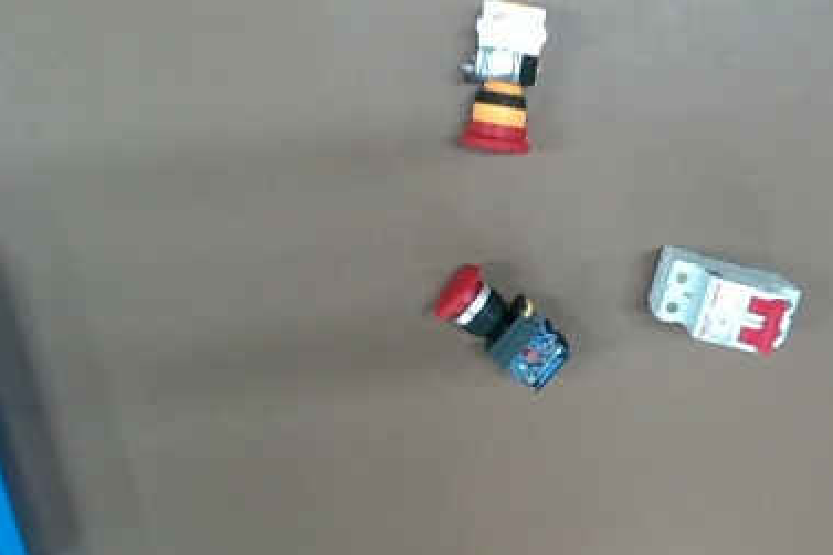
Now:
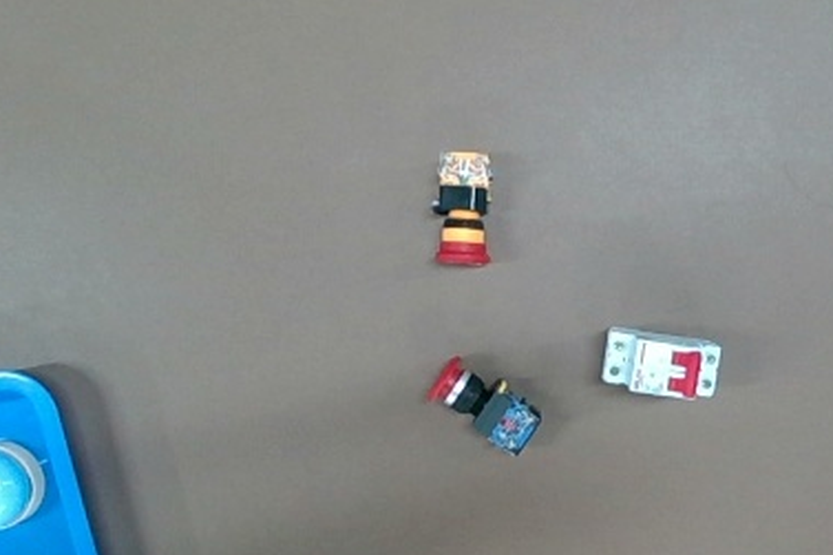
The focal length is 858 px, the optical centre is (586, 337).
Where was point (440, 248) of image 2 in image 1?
[467, 127]
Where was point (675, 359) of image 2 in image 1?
[752, 306]
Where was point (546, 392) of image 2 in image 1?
[577, 317]
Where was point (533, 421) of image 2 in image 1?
[561, 353]
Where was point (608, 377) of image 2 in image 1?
[663, 312]
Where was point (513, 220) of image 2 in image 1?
[563, 98]
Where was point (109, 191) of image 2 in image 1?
out of view
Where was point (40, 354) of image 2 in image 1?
out of view
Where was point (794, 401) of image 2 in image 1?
out of view
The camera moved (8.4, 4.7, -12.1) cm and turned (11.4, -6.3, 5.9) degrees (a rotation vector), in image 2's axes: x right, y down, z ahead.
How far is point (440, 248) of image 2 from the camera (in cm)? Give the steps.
In image 1: (467, 127)
Lens distortion: small
Without the rotation = (467, 127) rotated by (-11.4, 6.3, -5.9) degrees = (553, 311)
Disparity in x = 553 - 440 = 113 px
Pixels from centre = 553 - 586 = -33 px
Depth = (focal length * move right - pixels from centre * move ahead) / disparity = (858 * 8.4 - (-33) * (-12.1)) / 113 = (7207.2 - 399.3) / 113 = 6807.9 / 113 = 60.2 cm
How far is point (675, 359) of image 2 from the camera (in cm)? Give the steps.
In image 1: (752, 306)
Lens distortion: small
Without the rotation = (752, 306) rotated by (-11.4, 6.3, -5.9) degrees = (860, 457)
Disparity in x = 860 - 675 = 185 px
Pixels from centre = 860 - 586 = 274 px
Depth = (focal length * move right - pixels from centre * move ahead) / disparity = (858 * 8.4 - 274 * (-12.1)) / 185 = (7207.2 - (-3315.4)) / 185 = 10522.6 / 185 = 56.9 cm
